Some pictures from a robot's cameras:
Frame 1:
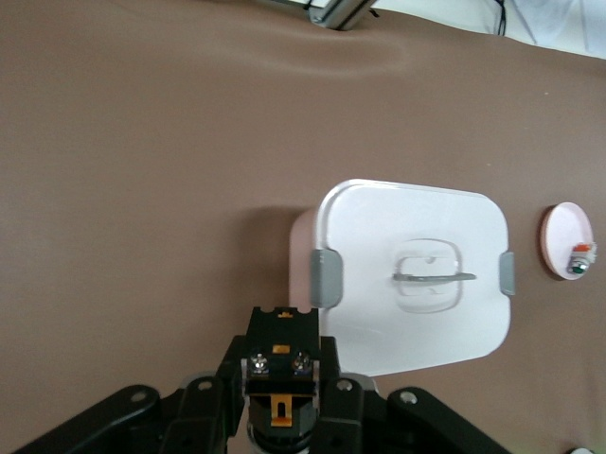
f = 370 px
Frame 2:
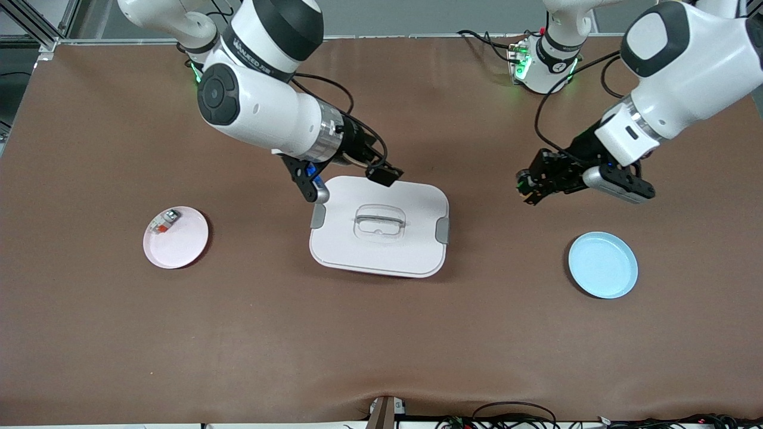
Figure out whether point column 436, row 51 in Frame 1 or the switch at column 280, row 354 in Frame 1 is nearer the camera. switch at column 280, row 354 in Frame 1
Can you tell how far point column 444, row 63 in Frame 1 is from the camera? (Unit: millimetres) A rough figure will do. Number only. 722
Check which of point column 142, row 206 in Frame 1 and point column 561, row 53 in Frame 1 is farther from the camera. point column 561, row 53 in Frame 1
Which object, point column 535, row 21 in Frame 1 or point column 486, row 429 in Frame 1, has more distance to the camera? point column 535, row 21 in Frame 1
